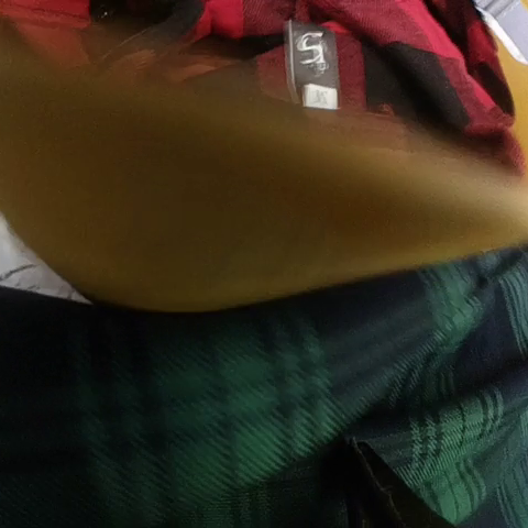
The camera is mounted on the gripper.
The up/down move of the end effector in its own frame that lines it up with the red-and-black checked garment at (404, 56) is 112 mm up.
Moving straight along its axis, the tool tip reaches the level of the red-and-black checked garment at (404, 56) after 73 mm.
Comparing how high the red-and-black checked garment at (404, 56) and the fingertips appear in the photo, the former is higher.
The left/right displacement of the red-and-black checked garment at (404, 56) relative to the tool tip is 57 mm to the right.
